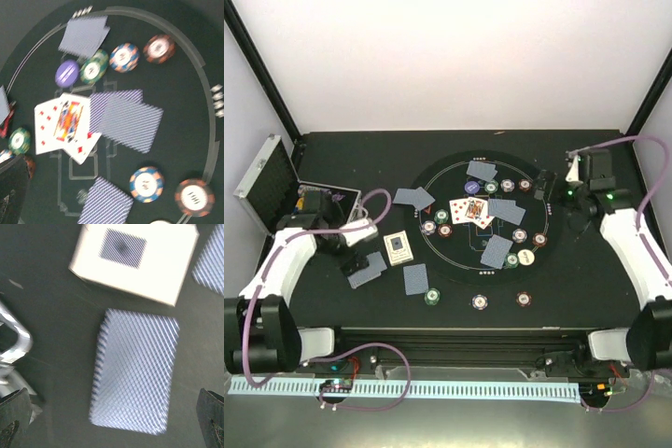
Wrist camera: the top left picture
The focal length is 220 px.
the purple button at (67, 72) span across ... 5.3 centimetres
